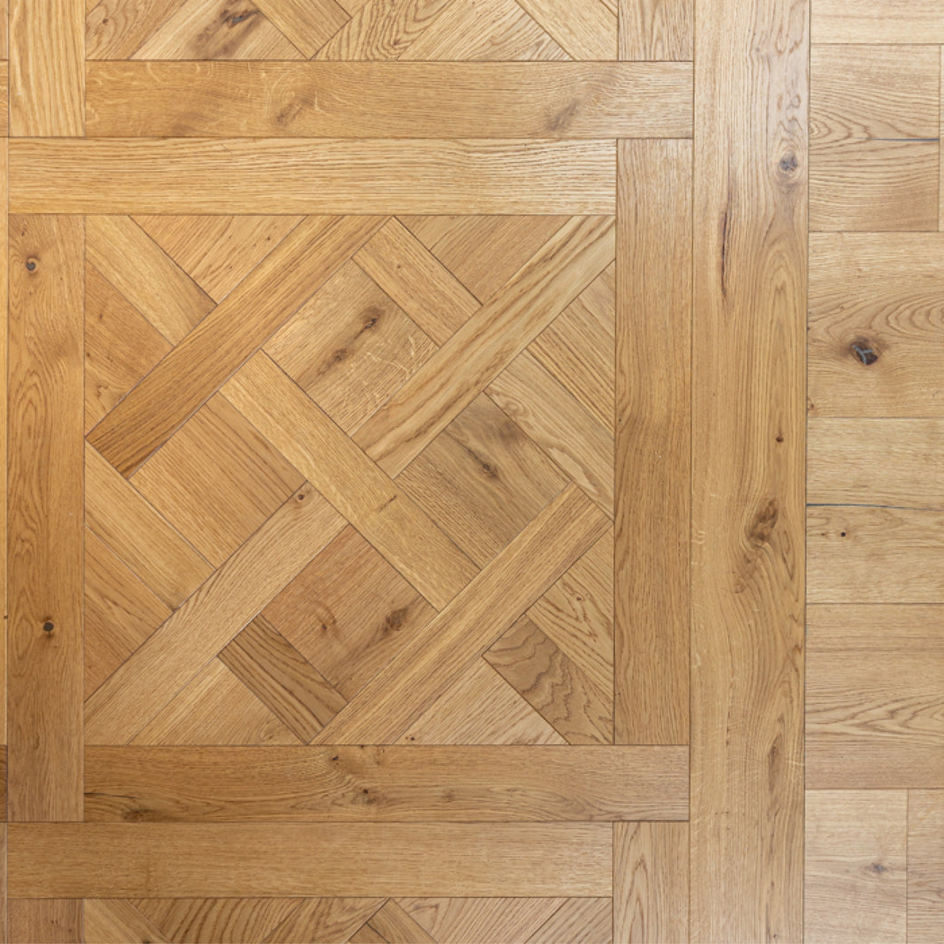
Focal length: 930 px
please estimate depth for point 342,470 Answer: 42.0 in.
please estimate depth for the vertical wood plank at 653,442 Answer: 42.0 in.
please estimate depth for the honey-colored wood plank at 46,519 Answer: 41.8 in.
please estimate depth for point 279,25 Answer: 41.8 in.
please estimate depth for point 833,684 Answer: 42.1 in.
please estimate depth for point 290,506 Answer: 42.0 in.
